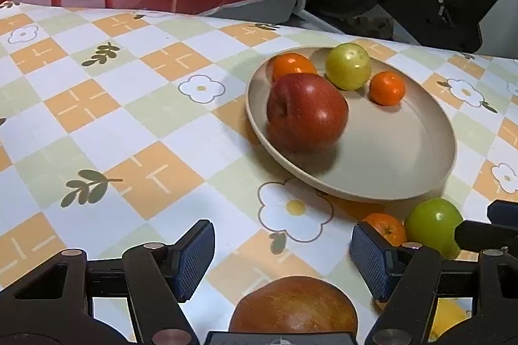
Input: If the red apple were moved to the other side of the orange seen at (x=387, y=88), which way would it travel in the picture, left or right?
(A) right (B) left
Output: A
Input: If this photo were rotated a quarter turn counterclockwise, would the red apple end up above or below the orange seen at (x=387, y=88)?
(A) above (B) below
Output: B
